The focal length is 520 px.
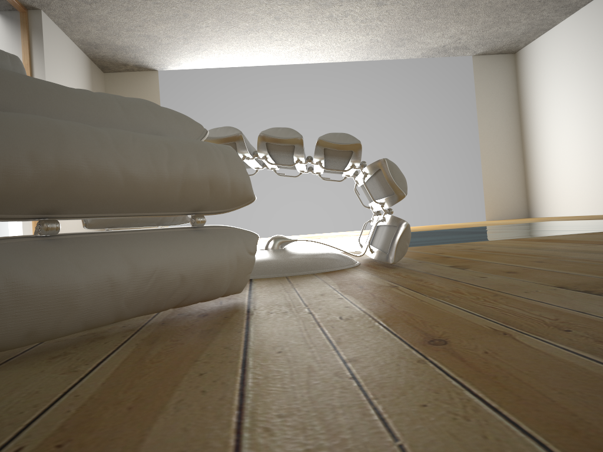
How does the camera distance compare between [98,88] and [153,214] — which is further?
[98,88]

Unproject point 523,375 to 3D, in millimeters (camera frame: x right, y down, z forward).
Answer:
(180, 134, 422)

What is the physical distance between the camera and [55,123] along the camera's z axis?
65 cm

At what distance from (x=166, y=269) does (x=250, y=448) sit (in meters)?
0.49

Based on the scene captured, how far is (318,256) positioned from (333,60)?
250 inches

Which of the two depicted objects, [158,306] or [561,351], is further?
[158,306]

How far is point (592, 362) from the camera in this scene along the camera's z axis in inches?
17.5

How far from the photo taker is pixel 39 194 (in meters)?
0.62

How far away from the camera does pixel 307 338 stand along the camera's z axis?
624mm

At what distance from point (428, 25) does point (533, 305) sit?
20.4ft

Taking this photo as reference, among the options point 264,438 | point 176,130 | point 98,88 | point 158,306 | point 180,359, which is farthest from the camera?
point 98,88

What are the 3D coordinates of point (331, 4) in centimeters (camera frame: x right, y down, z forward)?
(32, -218, 553)

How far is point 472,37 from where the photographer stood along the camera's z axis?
692 centimetres

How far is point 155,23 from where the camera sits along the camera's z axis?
224 inches

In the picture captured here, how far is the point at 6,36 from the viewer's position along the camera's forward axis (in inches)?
184

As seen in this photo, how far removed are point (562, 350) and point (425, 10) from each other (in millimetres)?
6018

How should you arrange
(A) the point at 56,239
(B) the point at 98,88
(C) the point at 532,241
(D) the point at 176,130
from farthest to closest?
1. (B) the point at 98,88
2. (C) the point at 532,241
3. (D) the point at 176,130
4. (A) the point at 56,239

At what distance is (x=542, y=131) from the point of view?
717 centimetres

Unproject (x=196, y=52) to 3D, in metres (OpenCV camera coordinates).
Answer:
(-1.34, -2.02, 6.70)

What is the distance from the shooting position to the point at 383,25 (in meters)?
6.24

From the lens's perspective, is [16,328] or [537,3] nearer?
[16,328]

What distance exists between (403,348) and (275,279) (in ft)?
2.71

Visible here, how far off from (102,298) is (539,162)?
24.9 ft
